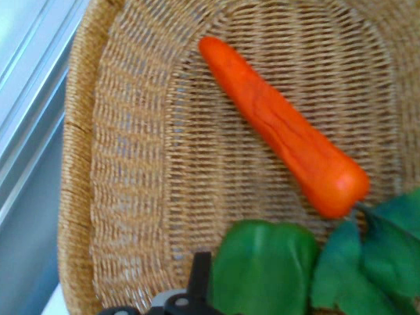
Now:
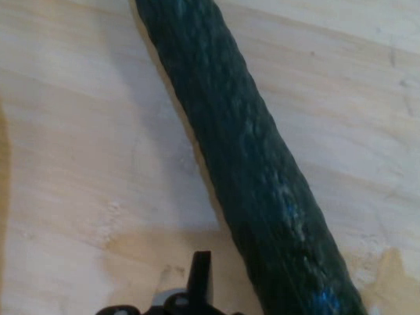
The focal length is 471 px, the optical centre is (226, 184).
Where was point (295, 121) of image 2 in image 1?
out of view
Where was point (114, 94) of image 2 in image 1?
out of view
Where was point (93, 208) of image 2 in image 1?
out of view
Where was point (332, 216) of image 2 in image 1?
out of view
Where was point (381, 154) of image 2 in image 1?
out of view
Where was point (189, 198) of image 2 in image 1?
out of view
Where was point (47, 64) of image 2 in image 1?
out of view
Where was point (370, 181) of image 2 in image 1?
out of view
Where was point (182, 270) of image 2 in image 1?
out of view
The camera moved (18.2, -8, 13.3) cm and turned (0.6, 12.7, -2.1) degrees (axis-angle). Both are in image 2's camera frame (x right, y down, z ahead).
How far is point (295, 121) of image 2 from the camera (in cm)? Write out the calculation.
In image 1: out of view, so can't triangulate
Depth by eye ≈ 24.3 cm
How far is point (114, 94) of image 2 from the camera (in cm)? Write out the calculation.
In image 1: out of view, so can't triangulate
Depth by eye ≈ 25.2 cm
